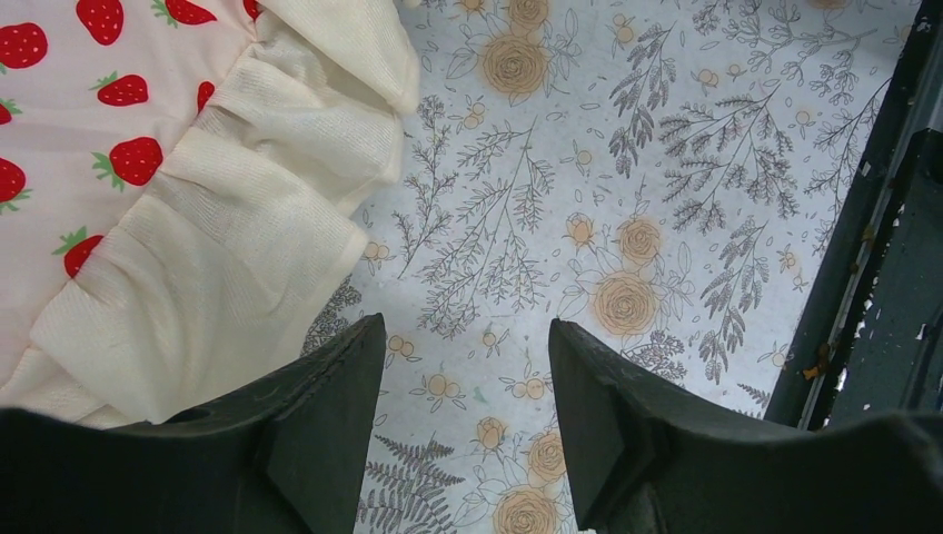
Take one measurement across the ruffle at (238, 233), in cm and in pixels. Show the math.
True size: about 7.7 cm
Endpoints: (155, 174), (329, 297)
Size in pixels = sqrt((329 - 155)^2 + (297 - 174)^2) = 213 px
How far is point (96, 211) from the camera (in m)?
0.146
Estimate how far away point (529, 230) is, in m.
0.307
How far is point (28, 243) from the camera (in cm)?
13.6
